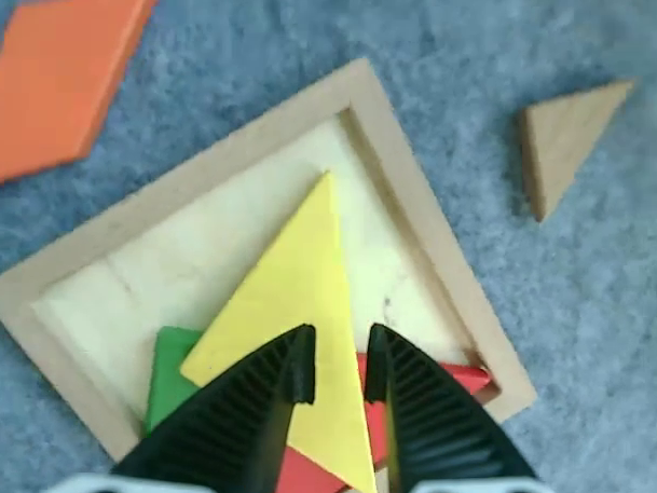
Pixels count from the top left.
What's the z-distance of the surface at (54,54) from the camera? Use a full sentence. -> From the lens, the surface at (54,54) is about 11.9 cm away.
Estimate the distance that separates the plain wooden triangle at (559,135) and the square wooden tray at (407,194). Use a full sentence. -> distance from the plain wooden triangle at (559,135) to the square wooden tray at (407,194) is roughly 4.7 cm
Q: distance between the surface at (163,70) and the yellow triangle at (301,291)? Use a full sentence. -> Measured in 3D, the distance from the surface at (163,70) to the yellow triangle at (301,291) is 6.9 cm.
